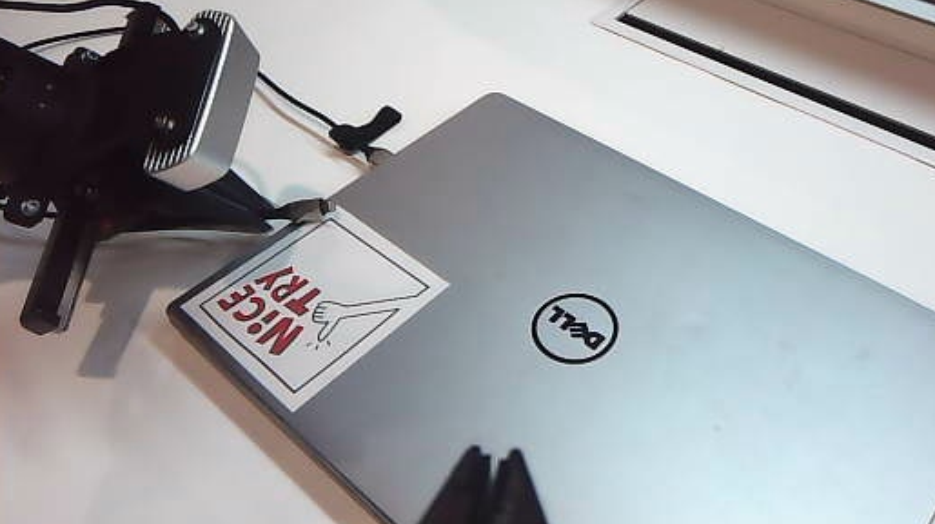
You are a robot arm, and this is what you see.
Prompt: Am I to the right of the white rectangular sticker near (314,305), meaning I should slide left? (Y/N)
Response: Y

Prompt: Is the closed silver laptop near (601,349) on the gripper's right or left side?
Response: Right

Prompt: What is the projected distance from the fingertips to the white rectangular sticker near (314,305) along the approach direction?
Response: 23.7 centimetres

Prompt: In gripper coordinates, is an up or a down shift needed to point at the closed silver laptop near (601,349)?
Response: Down

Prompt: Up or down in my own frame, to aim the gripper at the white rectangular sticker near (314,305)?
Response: Down

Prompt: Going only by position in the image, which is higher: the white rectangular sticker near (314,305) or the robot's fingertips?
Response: The white rectangular sticker near (314,305)

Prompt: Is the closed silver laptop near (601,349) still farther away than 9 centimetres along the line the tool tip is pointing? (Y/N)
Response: Y

